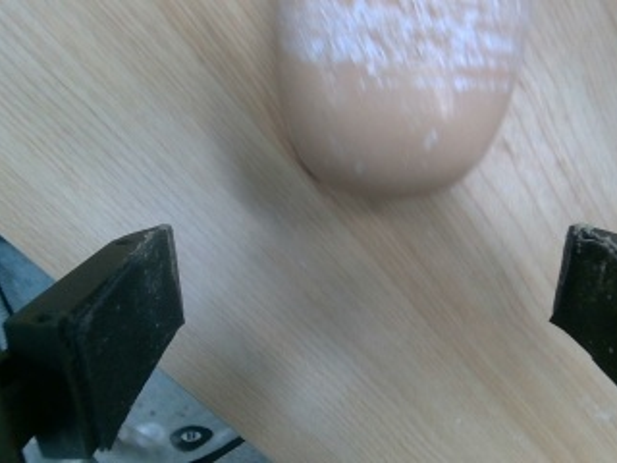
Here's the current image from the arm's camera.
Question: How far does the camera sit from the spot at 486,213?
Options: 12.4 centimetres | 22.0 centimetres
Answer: 12.4 centimetres

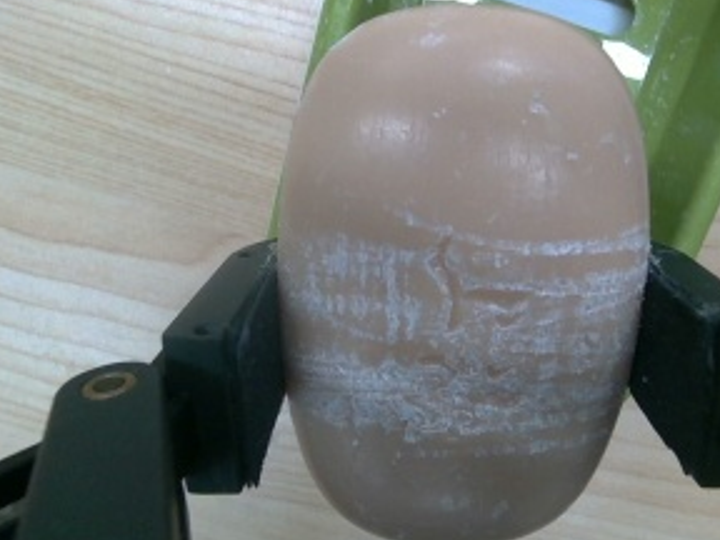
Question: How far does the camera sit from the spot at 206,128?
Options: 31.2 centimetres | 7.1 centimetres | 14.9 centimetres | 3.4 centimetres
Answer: 14.9 centimetres

